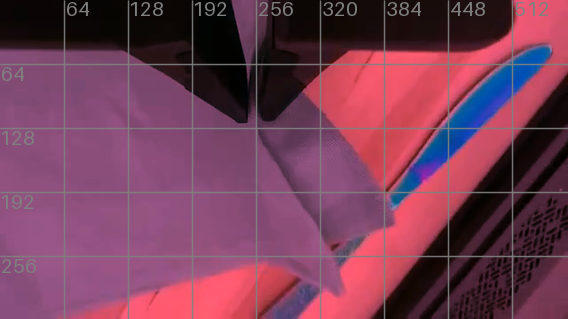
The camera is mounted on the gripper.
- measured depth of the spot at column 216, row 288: 17.2 cm
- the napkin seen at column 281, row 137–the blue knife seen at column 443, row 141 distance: 8.9 cm
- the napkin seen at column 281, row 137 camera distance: 14.5 cm
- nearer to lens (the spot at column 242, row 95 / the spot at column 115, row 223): The spot at column 242, row 95
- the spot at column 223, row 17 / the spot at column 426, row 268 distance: 17.3 cm
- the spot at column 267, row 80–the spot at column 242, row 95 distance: 2.7 cm
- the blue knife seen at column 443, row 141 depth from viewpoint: 15.6 cm
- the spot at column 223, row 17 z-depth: 8.1 cm
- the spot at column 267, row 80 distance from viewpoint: 7.3 cm
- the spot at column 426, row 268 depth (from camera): 17.0 cm
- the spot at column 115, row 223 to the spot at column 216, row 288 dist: 6.9 cm
